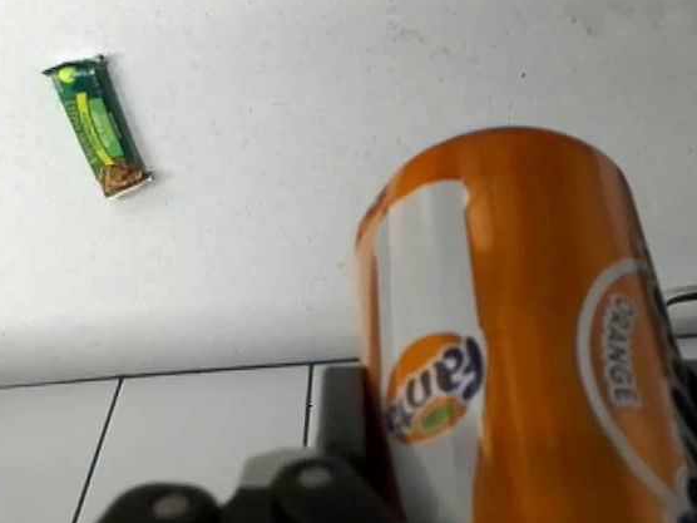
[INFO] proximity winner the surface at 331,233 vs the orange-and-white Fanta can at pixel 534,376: orange-and-white Fanta can at pixel 534,376
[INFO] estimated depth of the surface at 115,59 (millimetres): 769
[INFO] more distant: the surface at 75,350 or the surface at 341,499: surface at 75,350
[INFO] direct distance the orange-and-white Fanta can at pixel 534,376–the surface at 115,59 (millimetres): 693
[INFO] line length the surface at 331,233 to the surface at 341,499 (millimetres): 747
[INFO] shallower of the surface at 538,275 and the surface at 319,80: surface at 538,275
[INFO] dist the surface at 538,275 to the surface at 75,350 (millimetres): 861
